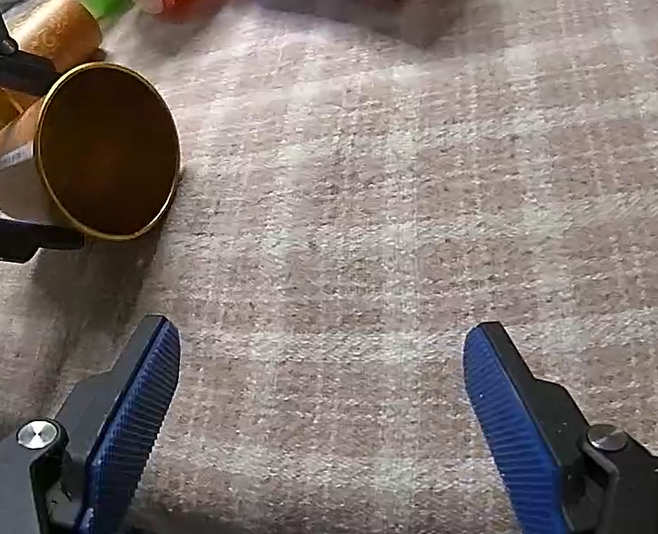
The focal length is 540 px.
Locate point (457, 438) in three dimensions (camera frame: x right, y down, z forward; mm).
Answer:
(37, 50, 149)

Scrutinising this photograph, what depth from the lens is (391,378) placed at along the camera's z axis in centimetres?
16.5

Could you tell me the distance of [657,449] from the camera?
0.125 m

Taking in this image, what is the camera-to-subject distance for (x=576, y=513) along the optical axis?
68mm

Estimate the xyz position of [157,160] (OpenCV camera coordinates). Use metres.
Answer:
(-0.077, -0.047, 0.232)

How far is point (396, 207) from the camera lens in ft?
0.625

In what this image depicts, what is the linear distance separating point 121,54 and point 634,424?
1.132ft

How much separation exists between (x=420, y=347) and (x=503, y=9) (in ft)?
0.506

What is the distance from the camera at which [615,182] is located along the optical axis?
16.1 centimetres

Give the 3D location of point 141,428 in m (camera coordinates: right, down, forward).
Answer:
(-0.035, 0.031, 0.096)

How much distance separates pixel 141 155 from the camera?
233mm

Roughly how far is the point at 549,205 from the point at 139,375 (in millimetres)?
135

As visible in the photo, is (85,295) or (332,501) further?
(85,295)

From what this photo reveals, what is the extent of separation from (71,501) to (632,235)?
0.162 meters

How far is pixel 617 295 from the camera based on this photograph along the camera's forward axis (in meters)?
0.147

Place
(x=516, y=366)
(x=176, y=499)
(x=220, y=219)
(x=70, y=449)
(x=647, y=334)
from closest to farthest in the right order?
(x=70, y=449) < (x=516, y=366) < (x=647, y=334) < (x=176, y=499) < (x=220, y=219)

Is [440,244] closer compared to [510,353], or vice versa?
[510,353]

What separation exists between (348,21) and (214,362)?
17.3cm

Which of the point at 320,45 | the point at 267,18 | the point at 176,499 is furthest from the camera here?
the point at 267,18

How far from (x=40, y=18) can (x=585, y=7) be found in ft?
1.034

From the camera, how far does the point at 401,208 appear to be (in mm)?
189

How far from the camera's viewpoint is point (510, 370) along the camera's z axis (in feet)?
0.323

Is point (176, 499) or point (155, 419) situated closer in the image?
point (155, 419)
